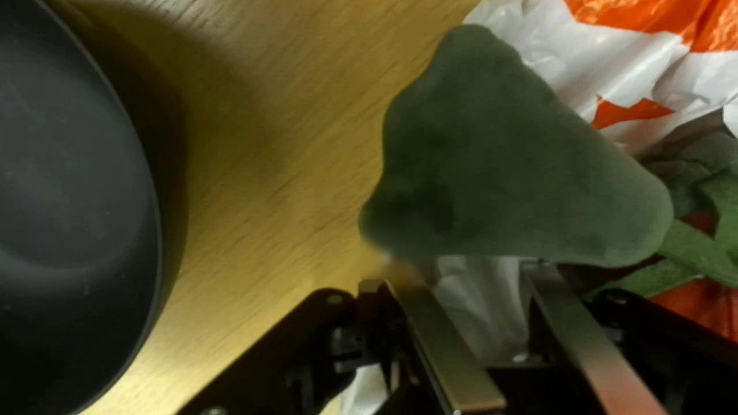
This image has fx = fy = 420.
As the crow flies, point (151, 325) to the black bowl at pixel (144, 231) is 72 millimeters.
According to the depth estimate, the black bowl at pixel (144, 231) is 196 millimeters from the camera.
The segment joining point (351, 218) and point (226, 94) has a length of 76 millimeters.
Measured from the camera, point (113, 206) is 195 millimeters away.
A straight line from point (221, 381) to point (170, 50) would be 146 millimeters long.
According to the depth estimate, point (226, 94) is 181 millimeters from the camera.
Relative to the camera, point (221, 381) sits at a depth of 85 millimeters.
